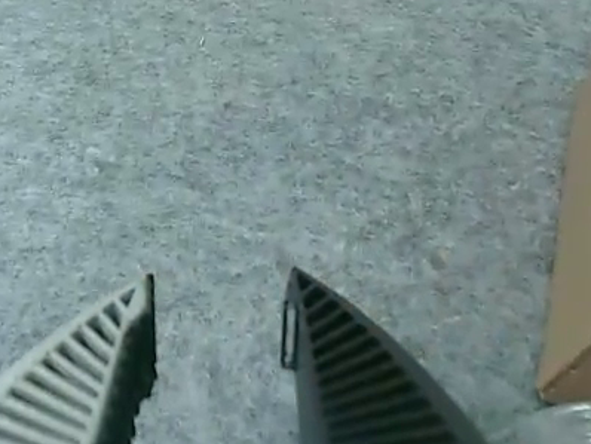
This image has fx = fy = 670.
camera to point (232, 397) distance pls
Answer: Approximately 22.6 centimetres.
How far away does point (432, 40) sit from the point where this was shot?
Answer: Approximately 34.0 centimetres.
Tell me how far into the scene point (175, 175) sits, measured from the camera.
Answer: Approximately 27.7 centimetres.
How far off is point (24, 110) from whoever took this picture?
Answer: Approximately 29.2 centimetres.
